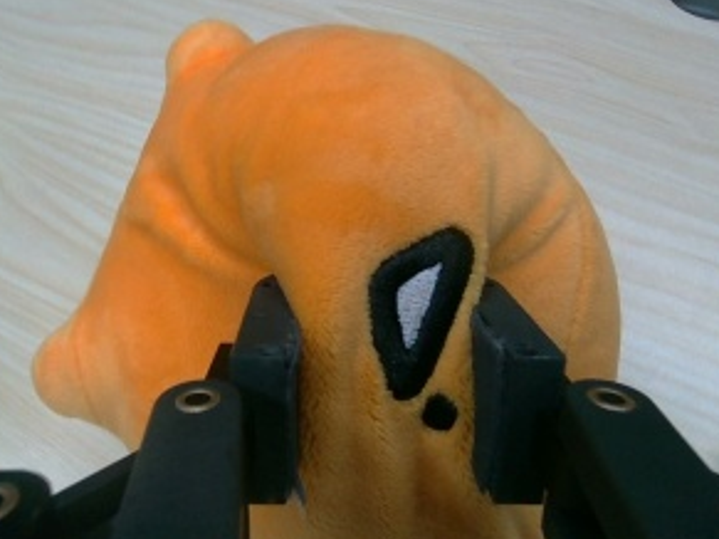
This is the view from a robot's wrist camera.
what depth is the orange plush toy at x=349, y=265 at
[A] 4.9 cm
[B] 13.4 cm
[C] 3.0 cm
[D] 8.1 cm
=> [D] 8.1 cm
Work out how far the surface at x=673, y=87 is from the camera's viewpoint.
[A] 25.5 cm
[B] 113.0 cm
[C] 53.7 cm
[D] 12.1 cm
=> [A] 25.5 cm
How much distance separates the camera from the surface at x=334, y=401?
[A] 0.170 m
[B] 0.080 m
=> [B] 0.080 m
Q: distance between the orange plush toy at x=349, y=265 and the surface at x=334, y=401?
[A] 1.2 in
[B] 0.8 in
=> [B] 0.8 in
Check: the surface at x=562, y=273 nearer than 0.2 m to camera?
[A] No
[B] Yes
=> [B] Yes
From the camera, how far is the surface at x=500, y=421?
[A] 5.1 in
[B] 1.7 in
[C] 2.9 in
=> [C] 2.9 in
